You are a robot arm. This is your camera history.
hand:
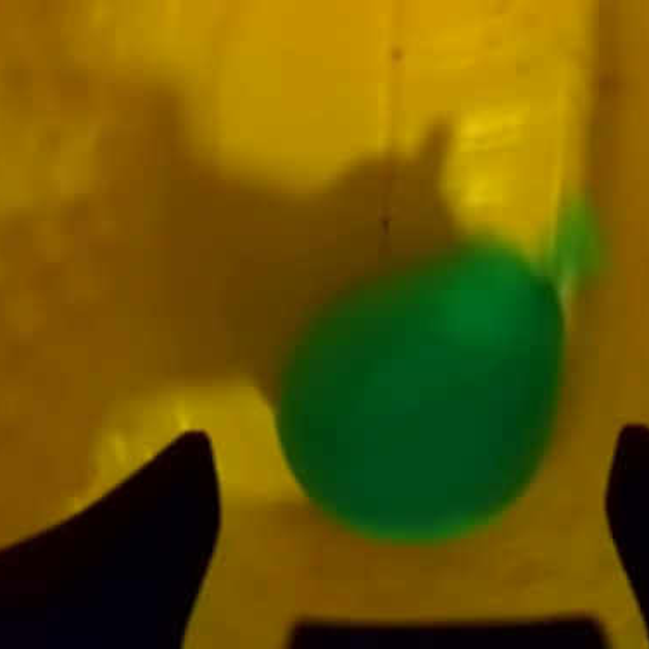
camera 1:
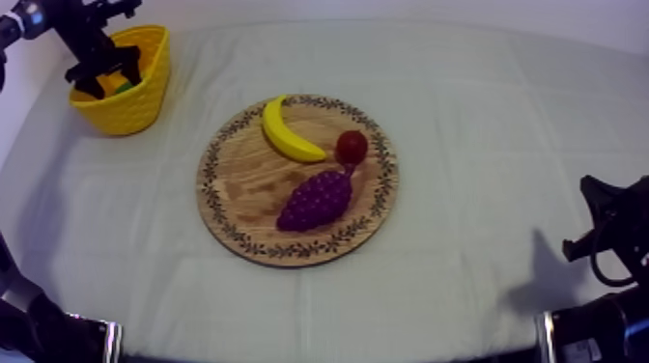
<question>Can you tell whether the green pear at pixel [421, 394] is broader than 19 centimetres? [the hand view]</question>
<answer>no</answer>
